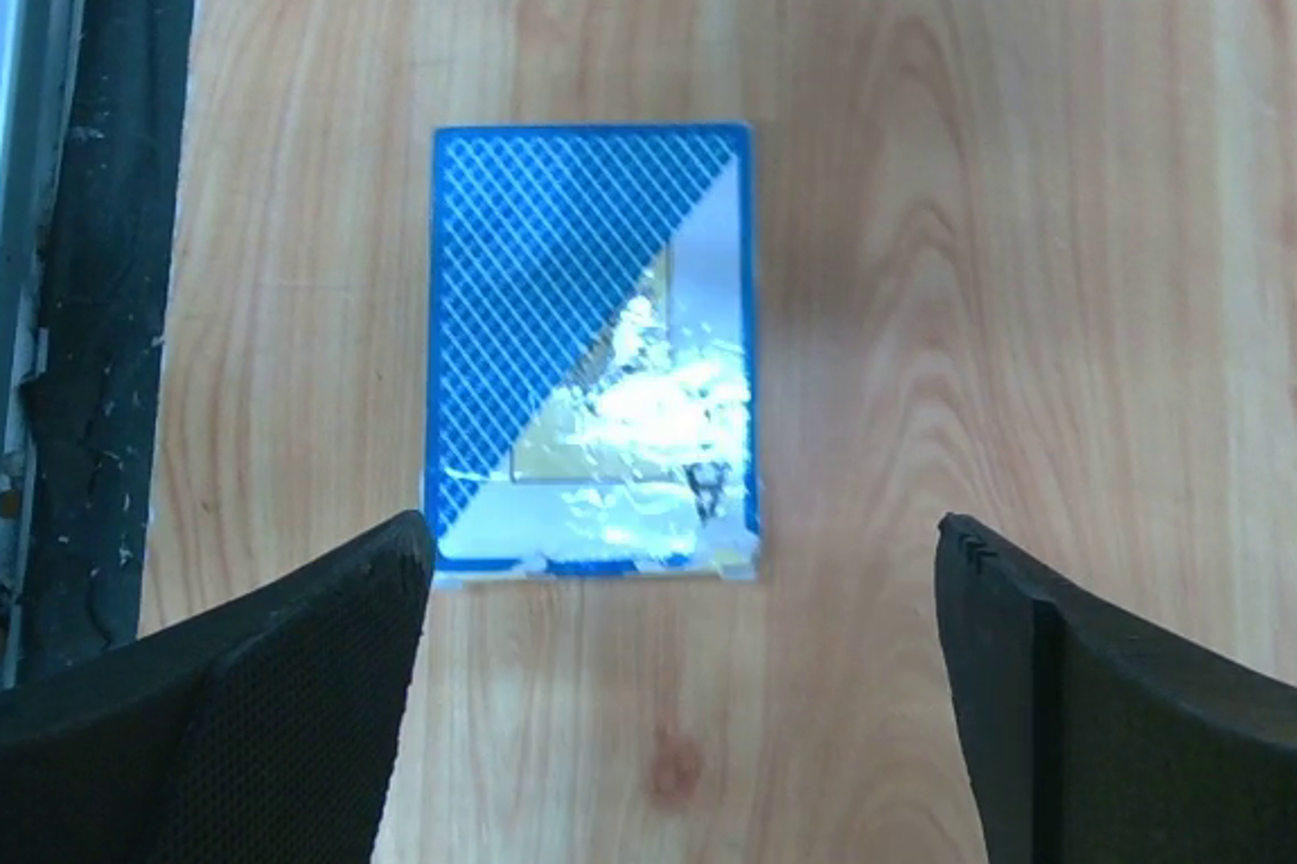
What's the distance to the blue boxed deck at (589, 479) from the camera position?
189 millimetres
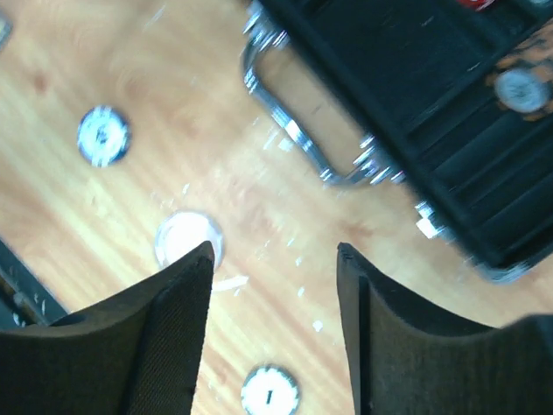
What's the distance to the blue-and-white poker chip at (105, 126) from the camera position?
272 millimetres
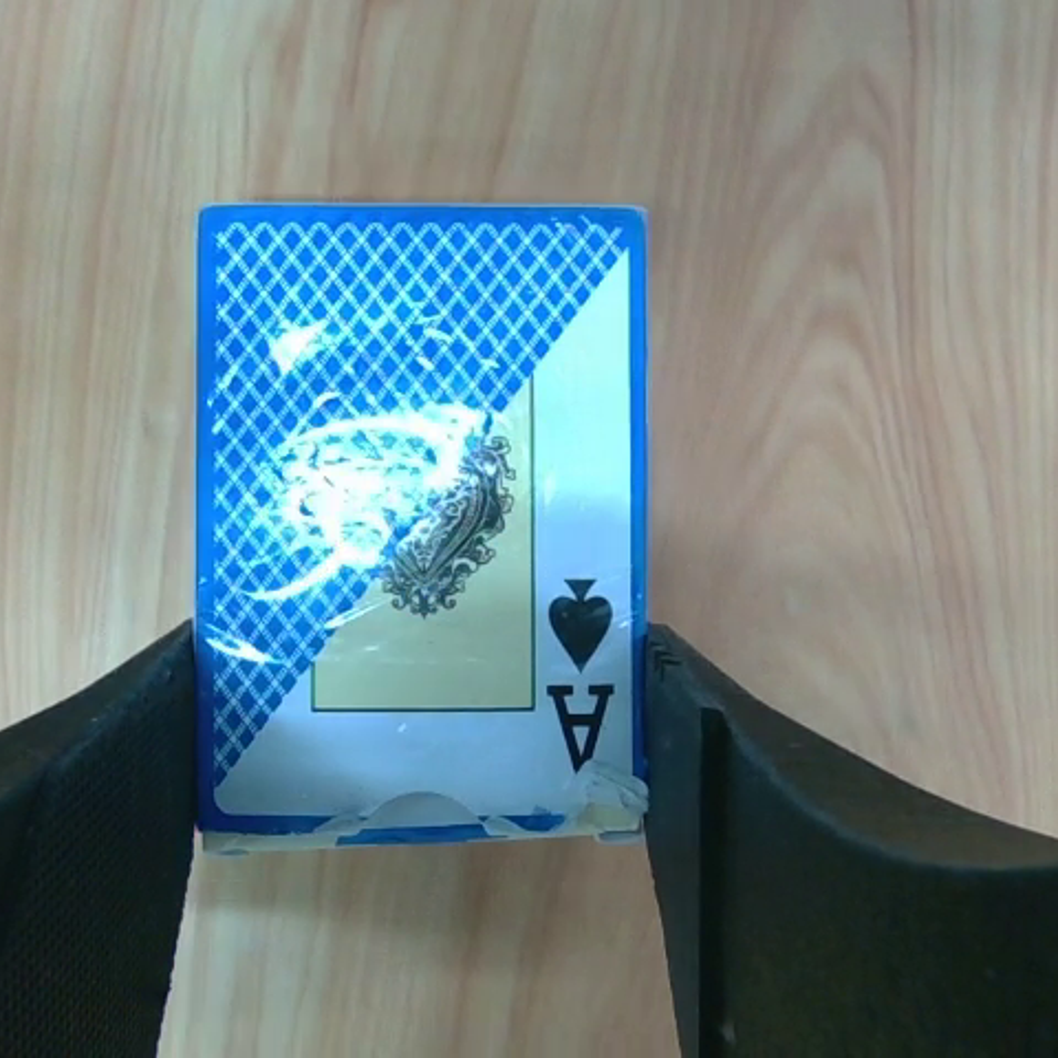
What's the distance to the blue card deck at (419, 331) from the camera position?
135 millimetres
